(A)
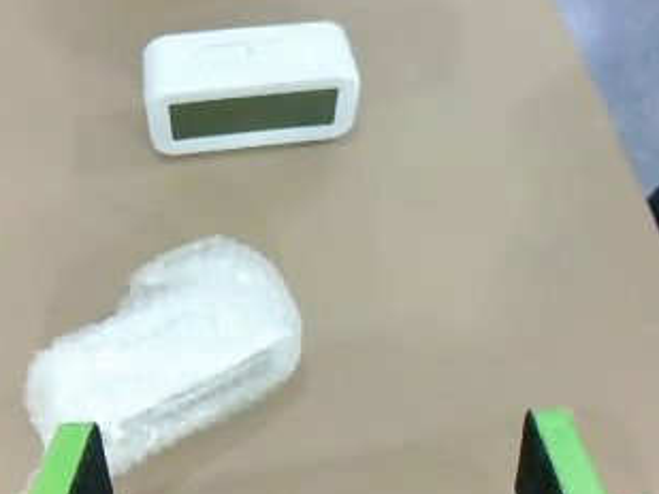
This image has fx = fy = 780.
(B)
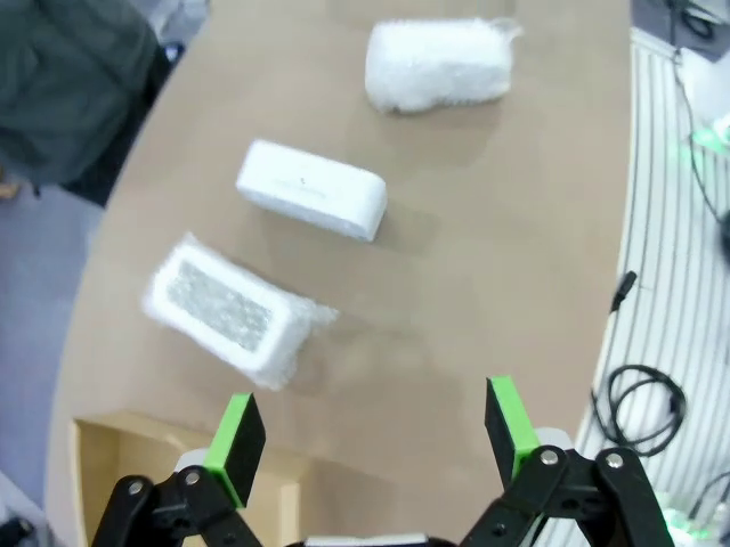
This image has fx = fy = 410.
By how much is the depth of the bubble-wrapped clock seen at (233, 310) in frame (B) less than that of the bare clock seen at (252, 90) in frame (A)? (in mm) 115
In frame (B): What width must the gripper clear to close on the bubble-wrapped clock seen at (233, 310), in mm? 81
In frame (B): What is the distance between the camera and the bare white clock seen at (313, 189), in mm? 353
